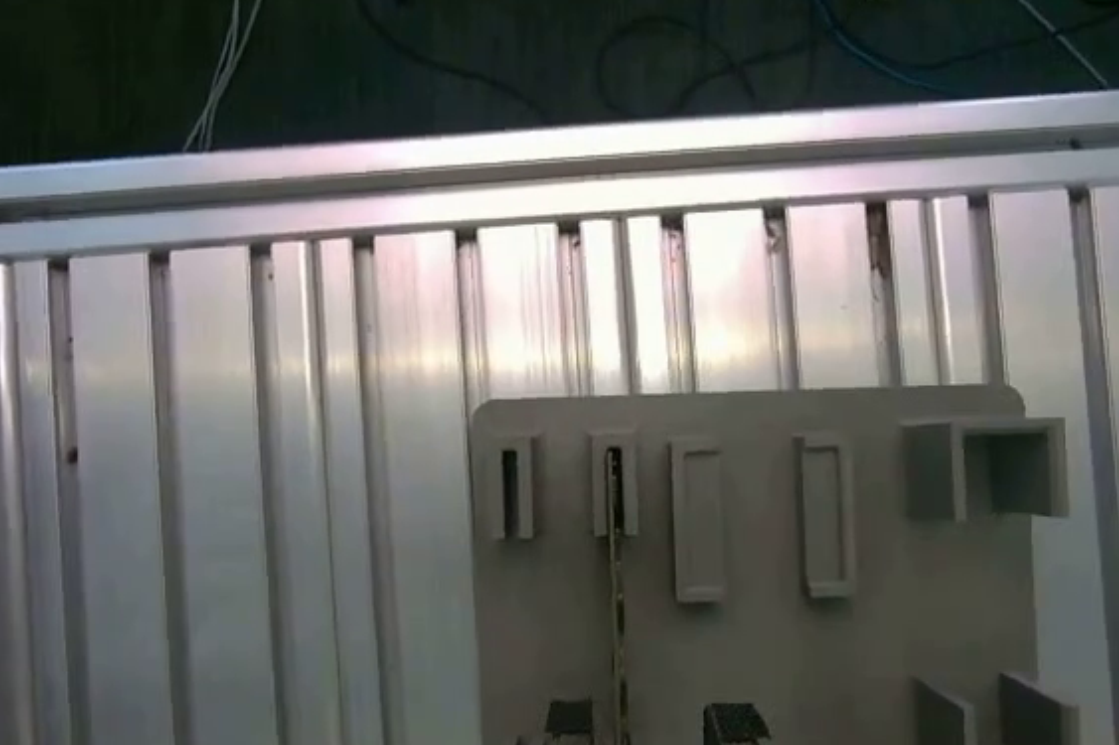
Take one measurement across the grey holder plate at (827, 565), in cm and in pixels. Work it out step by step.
True size ≈ 20.5 cm
Edge pixels: (479, 649), (1033, 631)
Apparent size = sqrt((1033 - 479)^2 + (649 - 631)^2) = 554 px
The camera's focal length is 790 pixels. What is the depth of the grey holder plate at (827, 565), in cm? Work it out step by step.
Depth = focal length * true size / apparent size = 790 * 20.5 / 554 = 29.2 cm
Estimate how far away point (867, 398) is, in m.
0.292
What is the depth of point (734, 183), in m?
0.303
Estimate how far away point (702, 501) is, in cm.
28.2
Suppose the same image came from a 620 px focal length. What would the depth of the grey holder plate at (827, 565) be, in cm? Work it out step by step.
Depth = focal length * true size / apparent size = 620 * 20.5 / 554 = 22.9 cm
